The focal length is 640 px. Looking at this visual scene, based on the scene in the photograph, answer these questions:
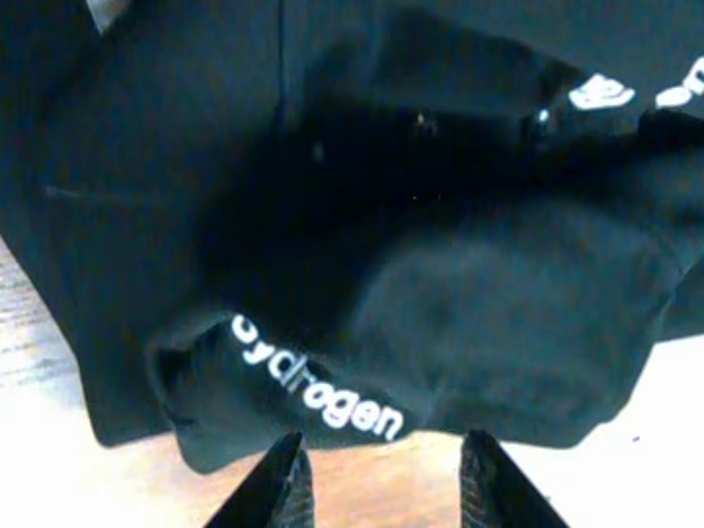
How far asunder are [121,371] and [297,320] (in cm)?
6.3

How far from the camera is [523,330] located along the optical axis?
183 mm

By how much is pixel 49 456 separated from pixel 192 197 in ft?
0.337

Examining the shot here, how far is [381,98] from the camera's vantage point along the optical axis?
0.576ft

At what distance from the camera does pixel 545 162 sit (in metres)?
0.196

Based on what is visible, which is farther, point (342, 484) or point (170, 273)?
point (342, 484)

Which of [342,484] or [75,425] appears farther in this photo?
[342,484]

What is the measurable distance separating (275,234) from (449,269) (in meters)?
0.051

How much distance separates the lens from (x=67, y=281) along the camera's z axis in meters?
0.179

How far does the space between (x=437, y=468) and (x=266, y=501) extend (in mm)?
197

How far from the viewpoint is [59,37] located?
0.504 ft

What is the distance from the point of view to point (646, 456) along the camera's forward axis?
286mm

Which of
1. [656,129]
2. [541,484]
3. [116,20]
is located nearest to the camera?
[116,20]

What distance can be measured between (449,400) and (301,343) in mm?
56

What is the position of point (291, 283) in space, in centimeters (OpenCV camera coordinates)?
(-1.5, 0.5, 16.7)

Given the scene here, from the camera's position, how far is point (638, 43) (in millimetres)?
174

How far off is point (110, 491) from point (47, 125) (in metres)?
0.129

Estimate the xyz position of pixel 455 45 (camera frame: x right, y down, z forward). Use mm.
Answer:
(29, -61, 173)

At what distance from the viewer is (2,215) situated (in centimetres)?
17.1

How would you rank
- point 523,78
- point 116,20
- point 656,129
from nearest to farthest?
point 116,20
point 523,78
point 656,129

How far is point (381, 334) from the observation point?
165 mm

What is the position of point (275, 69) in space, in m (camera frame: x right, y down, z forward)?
(-0.019, -0.049, 0.160)

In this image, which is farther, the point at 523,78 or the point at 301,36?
the point at 523,78
